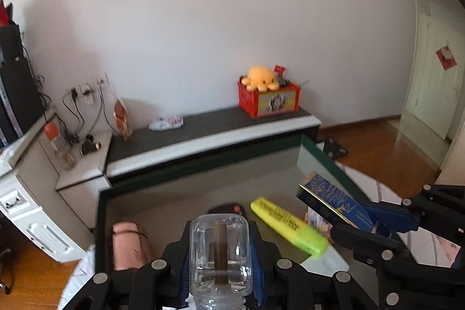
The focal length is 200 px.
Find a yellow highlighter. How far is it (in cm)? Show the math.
Position in the image: (278, 218)
Edge pixels: (281, 236), (296, 216)
Apparent size = sqrt((296 - 281)**2 + (236 - 216)**2) = 25 px
Actual size ~ 2.5 cm
Distance from the camera = focal length * actual size / apparent size = 200 * 2.5 / 25 = 20.0 cm
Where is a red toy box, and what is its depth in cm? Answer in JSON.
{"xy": [258, 104], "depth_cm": 100.3}
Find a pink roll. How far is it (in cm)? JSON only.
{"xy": [131, 252], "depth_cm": 16.2}
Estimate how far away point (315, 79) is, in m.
1.24
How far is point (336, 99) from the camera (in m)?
1.43
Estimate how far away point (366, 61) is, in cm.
122.3
